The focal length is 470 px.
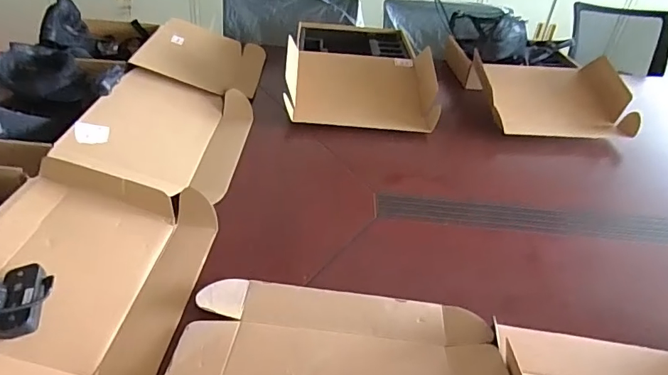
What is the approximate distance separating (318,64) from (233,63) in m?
0.265

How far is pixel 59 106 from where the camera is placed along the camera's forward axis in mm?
1166

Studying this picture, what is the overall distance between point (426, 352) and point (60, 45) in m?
1.221

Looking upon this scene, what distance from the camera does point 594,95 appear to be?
1.358 m

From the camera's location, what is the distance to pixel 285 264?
2.686 feet

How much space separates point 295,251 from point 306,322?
0.154 metres

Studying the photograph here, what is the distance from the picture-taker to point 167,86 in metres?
1.213

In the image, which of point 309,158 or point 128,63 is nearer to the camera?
point 309,158

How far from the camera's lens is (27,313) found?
0.618 metres

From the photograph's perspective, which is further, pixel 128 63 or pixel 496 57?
pixel 496 57

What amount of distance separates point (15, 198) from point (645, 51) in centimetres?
218.4

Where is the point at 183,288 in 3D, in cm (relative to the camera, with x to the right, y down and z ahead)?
(-24.0, 16.2, 75.6)

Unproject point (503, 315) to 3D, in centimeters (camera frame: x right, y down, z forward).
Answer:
(27.9, 21.1, 78.0)

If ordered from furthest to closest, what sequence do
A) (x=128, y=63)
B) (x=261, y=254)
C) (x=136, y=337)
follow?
(x=128, y=63), (x=261, y=254), (x=136, y=337)

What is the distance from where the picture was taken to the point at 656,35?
184.1 cm

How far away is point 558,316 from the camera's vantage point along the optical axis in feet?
2.489

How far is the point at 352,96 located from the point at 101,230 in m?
0.715

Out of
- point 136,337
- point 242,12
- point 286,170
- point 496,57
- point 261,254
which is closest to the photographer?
point 136,337

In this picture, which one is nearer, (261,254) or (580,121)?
(261,254)

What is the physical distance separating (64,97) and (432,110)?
34.11 inches

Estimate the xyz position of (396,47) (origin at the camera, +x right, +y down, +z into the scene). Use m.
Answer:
(0.201, -0.452, 1.535)

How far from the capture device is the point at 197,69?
1322 mm

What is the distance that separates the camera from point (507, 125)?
1208 mm
